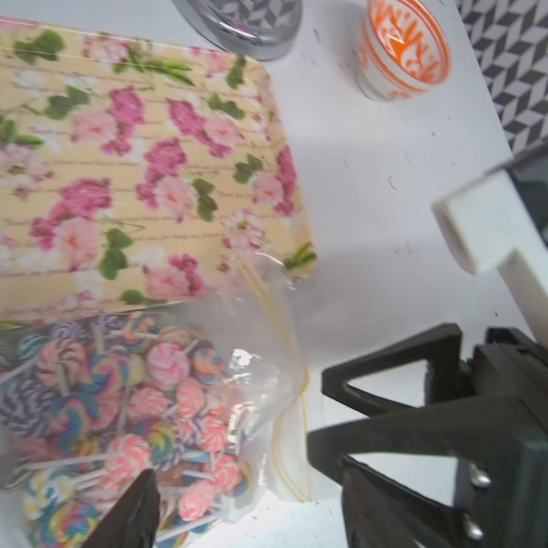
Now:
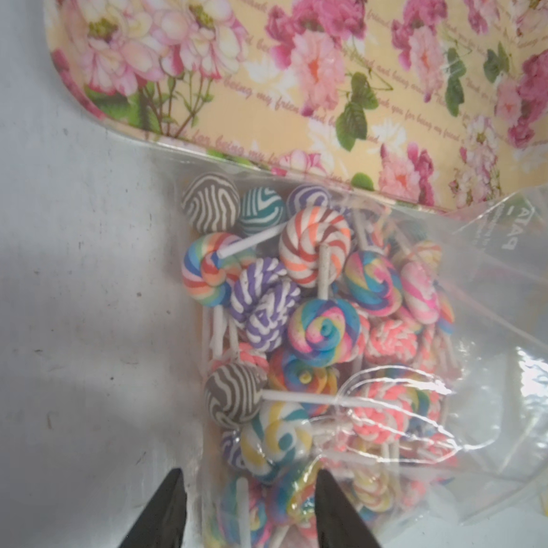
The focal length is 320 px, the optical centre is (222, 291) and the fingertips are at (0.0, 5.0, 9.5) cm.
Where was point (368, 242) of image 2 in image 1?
[106, 346]
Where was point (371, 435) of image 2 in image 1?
[121, 474]
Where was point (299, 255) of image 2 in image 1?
[46, 373]
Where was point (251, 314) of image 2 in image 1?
[9, 420]
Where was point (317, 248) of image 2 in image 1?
[57, 365]
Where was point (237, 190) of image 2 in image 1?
[7, 343]
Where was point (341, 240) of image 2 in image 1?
[73, 356]
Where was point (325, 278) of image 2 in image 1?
[63, 383]
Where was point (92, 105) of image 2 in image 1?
out of view
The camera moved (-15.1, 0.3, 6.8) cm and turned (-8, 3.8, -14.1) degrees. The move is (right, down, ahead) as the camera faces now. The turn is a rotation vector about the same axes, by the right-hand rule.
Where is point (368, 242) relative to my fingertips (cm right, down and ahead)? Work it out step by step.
Match in image 1: (106, 346)
Lens distortion: small
Corrected for the turn = (106, 346) rotated by (8, -3.8, 14.1) degrees = (78, 269)
Shift in x = 78 − 368 = -290 px
Pixels from centre = 78 − 222 = -144 px
Depth = (focal length × move right − pixels from centre × move ahead) ÷ shift = (320 × (-15.1) − (-144) × 6.8) ÷ (-290) = (-4832 − (-979.2)) ÷ (-290) = -3852.8 ÷ (-290) = 13.3 cm
Right of the camera ≈ 6.0 cm
Down from the camera ≈ -1.9 cm
Offset = (right, down, depth) − fingertips = (6.0, -1.9, 13.3) − (0.0, 5.0, 9.5) = (6.0, -6.9, 3.8) cm
If I closed now, would that point be between the fingertips? no
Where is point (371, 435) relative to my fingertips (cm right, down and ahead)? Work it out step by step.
Match in image 1: (121, 474)
Lens distortion: small
Corrected for the turn = (121, 474) rotated by (8, -3.8, 14.1) degrees = (69, 392)
Shift in x = 69 − 371 = -302 px
Pixels from centre = 69 − 222 = -153 px
Depth = (focal length × move right − pixels from centre × move ahead) ÷ shift = (320 × (-15.1) − (-153) × 6.8) ÷ (-302) = (-4832 − (-1040.4)) ÷ (-302) = -3791.6 ÷ (-302) = 12.6 cm
Right of the camera ≈ 5.8 cm
Down from the camera ≈ 5.2 cm
Offset = (right, down, depth) − fingertips = (5.8, 5.2, 12.6) − (0.0, 5.0, 9.5) = (5.8, 0.2, 3.1) cm
If I closed now, would that point be between the fingertips? no
